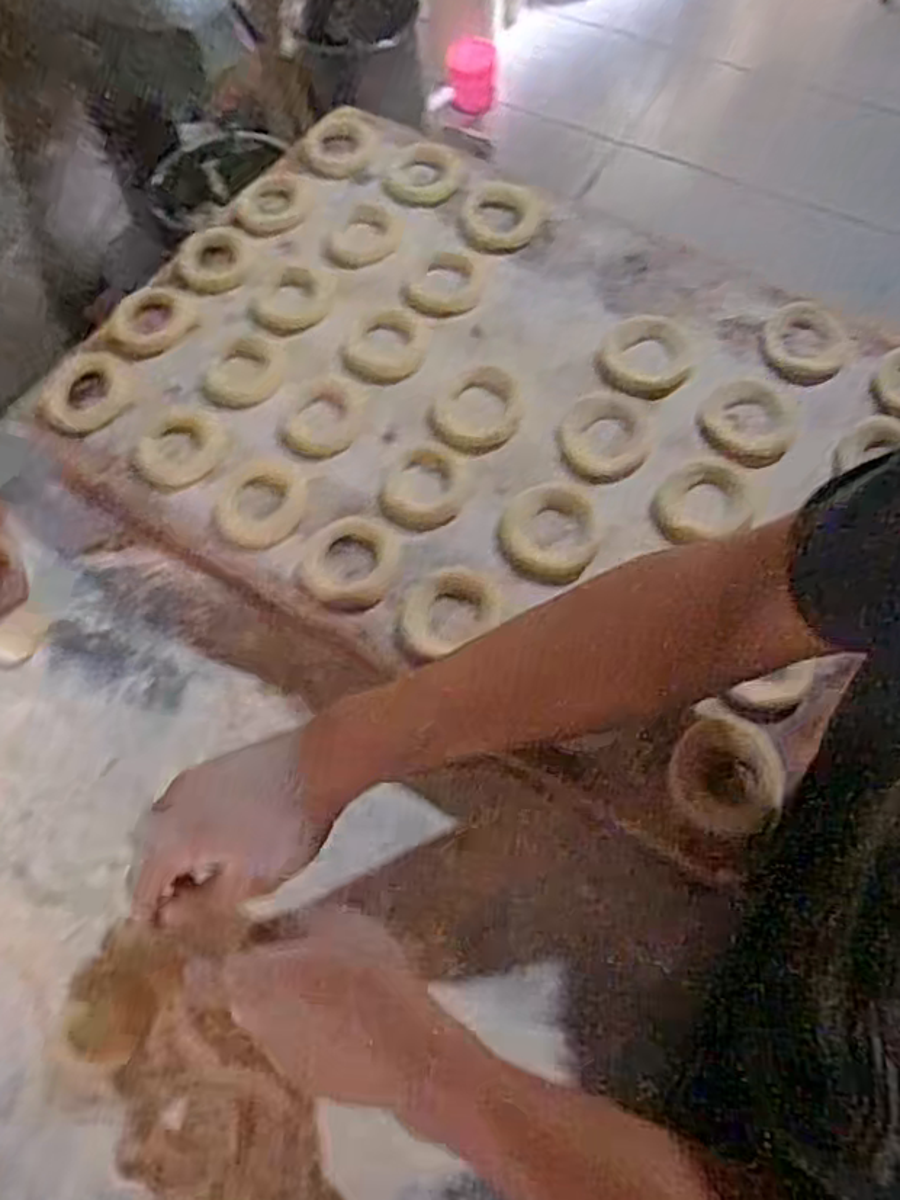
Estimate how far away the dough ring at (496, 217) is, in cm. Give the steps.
Endpoints: (458, 217), (545, 217)
Physical span: about 7.2 cm
Span in the image = 545 - 458 = 87 px
Focal length: about 880 px
Depth = focal length * physical span / span in the image = 880 * 7.2 / 87 = 72.8 cm
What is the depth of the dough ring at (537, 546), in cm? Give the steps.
Endpoints: (496, 533), (599, 534)
Physical span: about 7.0 cm
Span in the image = sqrt((599 - 496)^2 + (534 - 533)^2) = 103 px
Depth = focal length * physical span / span in the image = 880 * 7.0 / 103 = 59.8 cm
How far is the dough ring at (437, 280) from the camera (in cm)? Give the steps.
Endpoints: (403, 288), (481, 288)
Physical span: about 6.2 cm
Span in the image = 481 - 403 = 78 px
Depth = focal length * physical span / span in the image = 880 * 6.2 / 78 = 69.9 cm
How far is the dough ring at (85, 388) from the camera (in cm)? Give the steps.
Endpoints: (39, 395), (132, 395)
Physical span: about 7.0 cm
Span in the image = 132 - 39 = 93 px
Depth = focal length * physical span / span in the image = 880 * 7.0 / 93 = 66.2 cm
